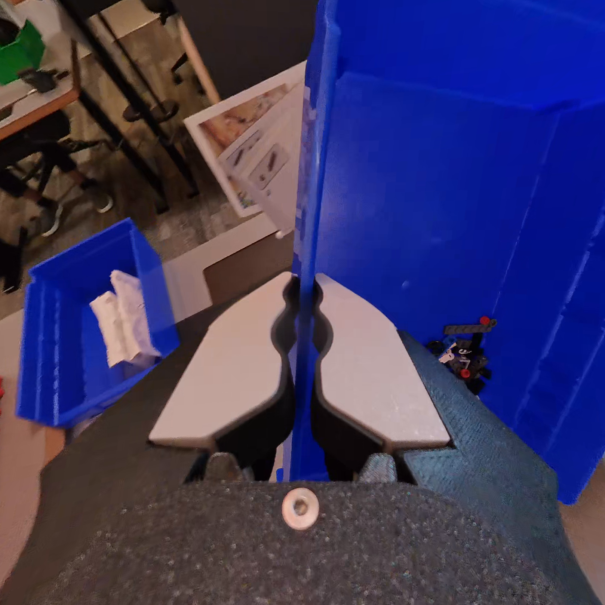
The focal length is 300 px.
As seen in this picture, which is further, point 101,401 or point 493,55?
point 101,401

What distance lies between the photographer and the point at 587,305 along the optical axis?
0.20 meters

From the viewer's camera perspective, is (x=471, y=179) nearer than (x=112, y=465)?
No

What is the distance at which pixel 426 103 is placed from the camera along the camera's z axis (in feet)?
0.61

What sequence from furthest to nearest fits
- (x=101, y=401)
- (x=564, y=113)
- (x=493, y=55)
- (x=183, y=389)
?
(x=101, y=401) > (x=564, y=113) > (x=493, y=55) > (x=183, y=389)

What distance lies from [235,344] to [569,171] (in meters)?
0.26

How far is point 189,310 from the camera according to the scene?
560 millimetres

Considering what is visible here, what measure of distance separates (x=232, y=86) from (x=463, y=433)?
0.36m

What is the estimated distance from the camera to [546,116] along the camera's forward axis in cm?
20.4

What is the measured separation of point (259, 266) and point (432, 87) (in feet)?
1.38

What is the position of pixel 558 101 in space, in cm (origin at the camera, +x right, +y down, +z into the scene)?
(16.4, -13.0, 19.1)

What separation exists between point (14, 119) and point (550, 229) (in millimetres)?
1734

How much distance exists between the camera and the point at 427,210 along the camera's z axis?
21.3cm

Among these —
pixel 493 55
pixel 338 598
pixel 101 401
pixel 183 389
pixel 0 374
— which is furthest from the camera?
pixel 0 374

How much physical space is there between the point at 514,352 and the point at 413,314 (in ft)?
0.29

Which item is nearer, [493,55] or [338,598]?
[338,598]

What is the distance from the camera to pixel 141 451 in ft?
0.20

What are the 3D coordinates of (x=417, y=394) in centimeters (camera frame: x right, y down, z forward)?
(2.8, 2.2, 7.4)

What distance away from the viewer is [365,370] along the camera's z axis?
0.08 metres

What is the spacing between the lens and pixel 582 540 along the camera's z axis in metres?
0.31

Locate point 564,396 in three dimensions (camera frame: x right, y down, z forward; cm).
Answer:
(18.5, 6.7, 21.2)

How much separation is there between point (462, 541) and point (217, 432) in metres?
0.05

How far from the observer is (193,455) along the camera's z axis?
0.200 feet
